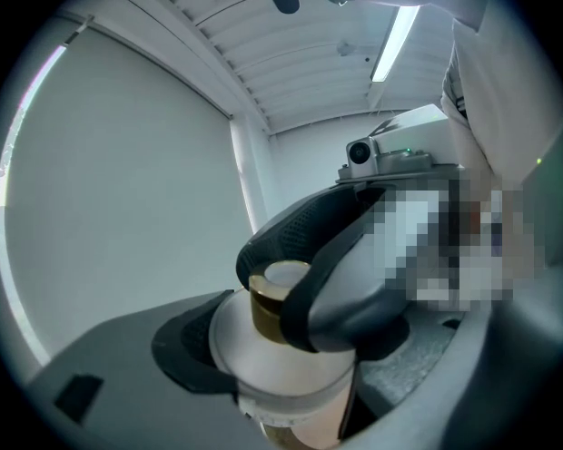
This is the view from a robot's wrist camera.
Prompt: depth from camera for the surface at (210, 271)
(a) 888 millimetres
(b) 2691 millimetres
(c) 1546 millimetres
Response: a

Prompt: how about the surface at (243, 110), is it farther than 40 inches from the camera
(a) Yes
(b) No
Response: a

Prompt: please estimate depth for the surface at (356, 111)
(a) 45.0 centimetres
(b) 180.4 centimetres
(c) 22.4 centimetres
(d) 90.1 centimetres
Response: b

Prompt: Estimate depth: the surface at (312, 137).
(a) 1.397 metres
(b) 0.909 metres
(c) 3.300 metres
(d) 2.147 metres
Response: d

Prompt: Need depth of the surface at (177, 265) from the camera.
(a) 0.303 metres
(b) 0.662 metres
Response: b

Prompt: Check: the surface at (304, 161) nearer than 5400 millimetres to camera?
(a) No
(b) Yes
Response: b

